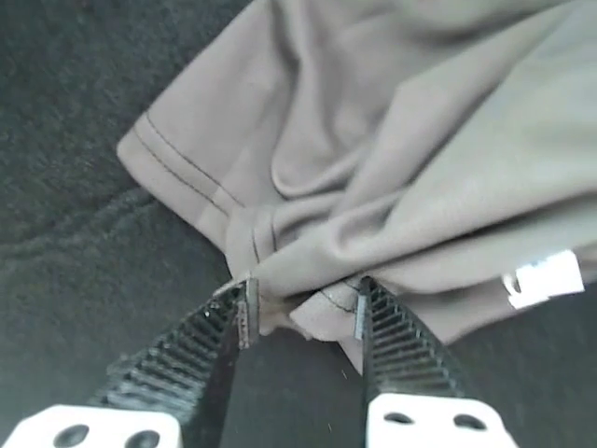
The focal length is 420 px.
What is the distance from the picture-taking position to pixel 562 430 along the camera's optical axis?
16.0 cm

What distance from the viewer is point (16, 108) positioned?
17.3 centimetres

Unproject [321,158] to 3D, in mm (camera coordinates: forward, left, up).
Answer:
(143, -11, 20)

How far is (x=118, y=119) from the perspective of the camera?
166 millimetres

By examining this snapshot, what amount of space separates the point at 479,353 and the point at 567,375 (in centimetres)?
3.1

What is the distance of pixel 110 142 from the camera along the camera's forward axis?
0.553ft

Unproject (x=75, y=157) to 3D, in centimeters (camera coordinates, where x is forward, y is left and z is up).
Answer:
(17.3, 8.7, 2.5)

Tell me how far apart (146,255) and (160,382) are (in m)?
0.098

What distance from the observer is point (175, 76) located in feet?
0.518

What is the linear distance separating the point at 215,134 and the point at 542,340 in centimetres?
13.9

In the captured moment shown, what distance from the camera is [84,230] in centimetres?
17.9

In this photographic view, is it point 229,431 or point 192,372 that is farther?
point 229,431

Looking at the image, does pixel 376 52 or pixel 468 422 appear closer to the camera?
pixel 468 422

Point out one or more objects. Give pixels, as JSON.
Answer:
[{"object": "white label", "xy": [546, 275]}, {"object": "grey shirt", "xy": [420, 140]}]

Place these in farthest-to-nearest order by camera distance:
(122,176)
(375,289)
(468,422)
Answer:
(122,176) → (375,289) → (468,422)

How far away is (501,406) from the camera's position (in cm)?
16.3

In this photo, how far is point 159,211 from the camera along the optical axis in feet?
0.560

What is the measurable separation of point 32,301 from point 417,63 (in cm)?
18.9
